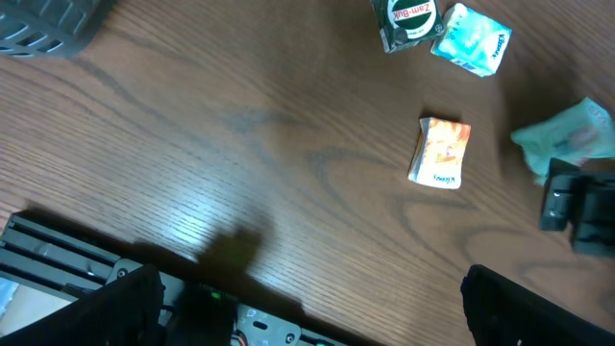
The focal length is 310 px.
**How far from the tips of my gripper is the snack bag @ (445, 135)?**
0.293 metres

**The pale green soft packet @ (573, 138), left or right of the fingertips, and how much?**
right by 0.286 metres

**What's the range from the camera to the pale green soft packet @ (573, 138)?**
0.335 metres

